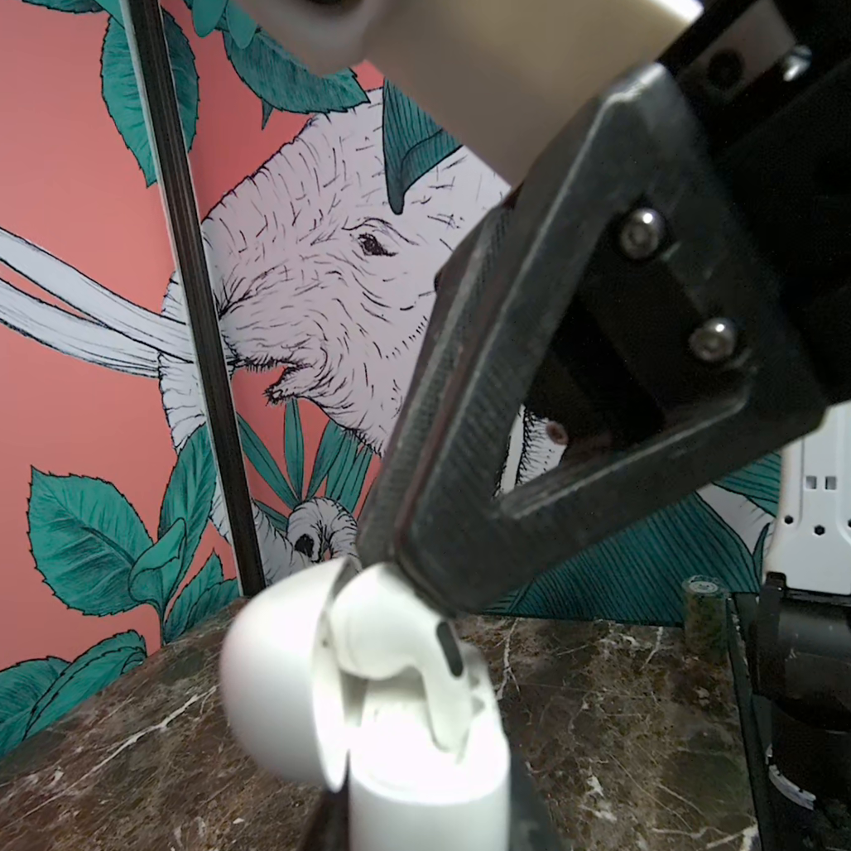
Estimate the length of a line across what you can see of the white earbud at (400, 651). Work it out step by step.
Physical size ≈ 2.4 cm
Edge pixels: (338, 592), (469, 717)
Size in the image = sqrt((469 - 338)^2 + (717 - 592)^2) = 181 px
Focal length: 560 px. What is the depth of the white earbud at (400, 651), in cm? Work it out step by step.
Distance from the camera = focal length * physical size / size in the image = 560 * 2.4 / 181 = 7.4 cm
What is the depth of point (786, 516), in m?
0.38
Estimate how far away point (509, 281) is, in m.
0.08
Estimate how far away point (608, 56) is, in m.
0.11
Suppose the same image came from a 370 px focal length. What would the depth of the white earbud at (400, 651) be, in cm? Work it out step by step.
Distance from the camera = focal length * physical size / size in the image = 370 * 2.4 / 181 = 4.9 cm
